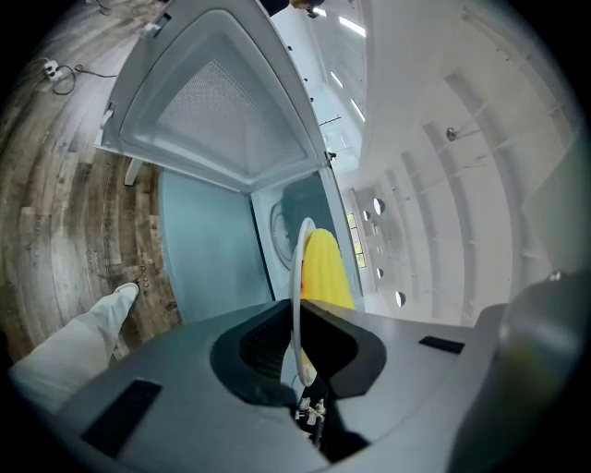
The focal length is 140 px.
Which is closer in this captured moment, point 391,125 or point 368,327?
point 368,327

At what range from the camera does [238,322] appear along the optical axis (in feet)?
0.218

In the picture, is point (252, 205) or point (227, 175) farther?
point (252, 205)

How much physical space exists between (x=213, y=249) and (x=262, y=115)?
0.246 metres

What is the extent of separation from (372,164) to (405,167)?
108.7 cm

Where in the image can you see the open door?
[217,101]

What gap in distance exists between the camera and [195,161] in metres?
0.192

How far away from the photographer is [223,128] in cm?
15.6

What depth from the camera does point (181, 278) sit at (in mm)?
179

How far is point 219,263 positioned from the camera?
0.257 m

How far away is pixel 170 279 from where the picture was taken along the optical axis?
6.42 inches

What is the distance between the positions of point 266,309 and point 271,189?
1.158ft

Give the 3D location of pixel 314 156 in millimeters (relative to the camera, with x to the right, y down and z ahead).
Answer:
(42, -169, 274)

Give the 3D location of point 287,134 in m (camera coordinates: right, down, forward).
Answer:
(-0.012, -0.168, 0.201)

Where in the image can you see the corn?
(325,268)

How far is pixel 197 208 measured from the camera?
9.16 inches

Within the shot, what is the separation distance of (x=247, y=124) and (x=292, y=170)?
16.4 cm

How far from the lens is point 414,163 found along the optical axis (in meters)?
3.020

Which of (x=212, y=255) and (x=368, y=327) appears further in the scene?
(x=212, y=255)
